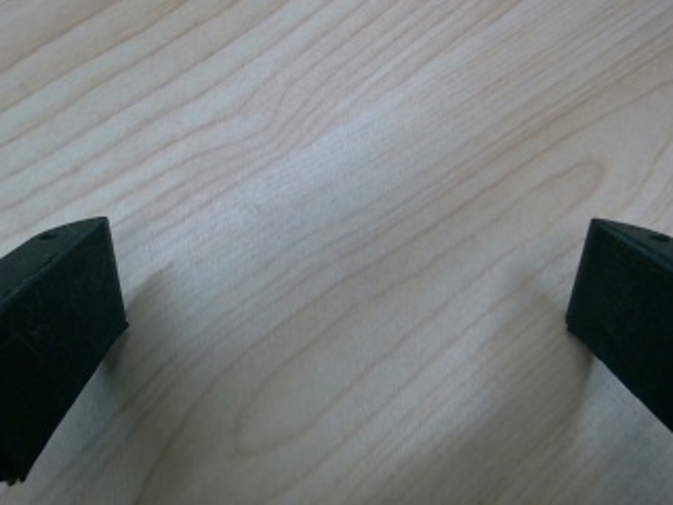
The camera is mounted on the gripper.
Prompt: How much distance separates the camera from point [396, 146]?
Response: The camera is 0.111 m from point [396, 146].

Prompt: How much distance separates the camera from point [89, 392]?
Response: The camera is 0.087 m from point [89, 392].

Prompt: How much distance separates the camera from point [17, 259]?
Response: The camera is 0.064 m from point [17, 259].

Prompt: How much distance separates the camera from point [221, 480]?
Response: The camera is 0.082 m from point [221, 480].

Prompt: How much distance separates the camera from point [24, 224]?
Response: The camera is 0.099 m from point [24, 224].

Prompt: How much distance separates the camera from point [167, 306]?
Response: The camera is 0.094 m from point [167, 306].

